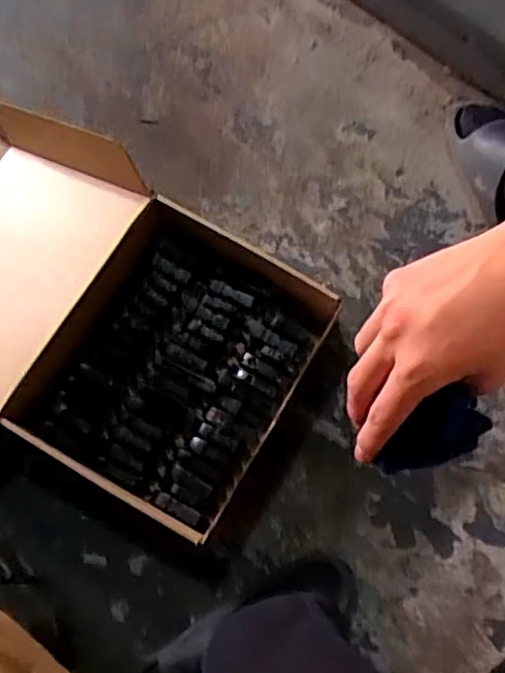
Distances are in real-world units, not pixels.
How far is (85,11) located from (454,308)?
2.911 feet

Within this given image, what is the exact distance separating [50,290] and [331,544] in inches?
18.36

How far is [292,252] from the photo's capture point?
84.0cm

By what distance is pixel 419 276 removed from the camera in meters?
0.350

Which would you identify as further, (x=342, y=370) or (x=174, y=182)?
(x=174, y=182)

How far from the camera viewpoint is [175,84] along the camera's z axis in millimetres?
945

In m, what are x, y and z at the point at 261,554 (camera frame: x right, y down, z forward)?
(0.013, 0.268, 0.746)

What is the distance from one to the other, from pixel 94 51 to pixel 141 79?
0.372ft

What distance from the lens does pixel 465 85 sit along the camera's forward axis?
89.9 centimetres

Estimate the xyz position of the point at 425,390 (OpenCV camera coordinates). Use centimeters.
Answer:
(9.7, 3.1, 33.9)

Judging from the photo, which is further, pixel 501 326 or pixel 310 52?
pixel 310 52

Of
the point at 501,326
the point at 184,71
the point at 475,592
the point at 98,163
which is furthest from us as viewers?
the point at 184,71

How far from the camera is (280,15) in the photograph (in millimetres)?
957

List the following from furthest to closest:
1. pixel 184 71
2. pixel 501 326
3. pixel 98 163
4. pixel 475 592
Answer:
pixel 184 71, pixel 98 163, pixel 475 592, pixel 501 326

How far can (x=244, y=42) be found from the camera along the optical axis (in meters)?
1.007

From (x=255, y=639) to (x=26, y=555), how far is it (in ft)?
1.064

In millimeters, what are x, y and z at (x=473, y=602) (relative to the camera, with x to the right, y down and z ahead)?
(262, 316, 699)

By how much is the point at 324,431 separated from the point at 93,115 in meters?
0.569

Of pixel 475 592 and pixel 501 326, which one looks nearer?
pixel 501 326

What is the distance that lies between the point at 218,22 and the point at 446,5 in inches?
13.63

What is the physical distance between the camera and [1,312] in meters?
0.806

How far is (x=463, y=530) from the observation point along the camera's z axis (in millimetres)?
724

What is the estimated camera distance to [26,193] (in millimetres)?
875
